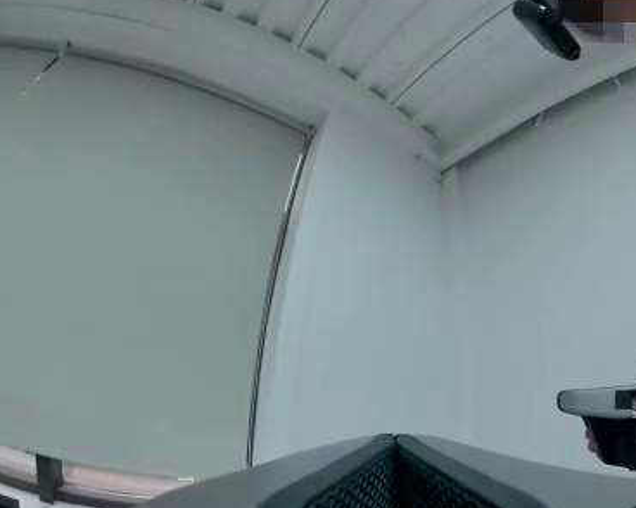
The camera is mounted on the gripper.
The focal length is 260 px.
Which is closer to the camera if you compare the spot at (514, 232) and the spot at (526, 412)? Return JSON.
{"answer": "spot at (526, 412)"}

How far off is the spot at (343, 208) from the spot at (443, 298) (millimeters)? Return JSON.
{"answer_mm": 835}

Give the depth of the spot at (522, 438) relative to the camera. In millimeters, please. Return JSON.
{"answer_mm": 763}

How far away does the spot at (540, 360) sit from the point where this was shot (millimeters)? Return JSON.
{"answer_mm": 863}

From the camera, how far is the spot at (443, 298) (millimeters)? Return JSON.
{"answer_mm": 1499}

Depth to the spot at (343, 208), please. In millimeters, please. Return JSON.
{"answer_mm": 1414}

How far back from the lens is the spot at (422, 391) (millimeters)? Return JSON.
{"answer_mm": 1190}

How far from the spot at (540, 360) is the spot at (522, 438) (millimeters)? Return JSON.
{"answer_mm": 401}

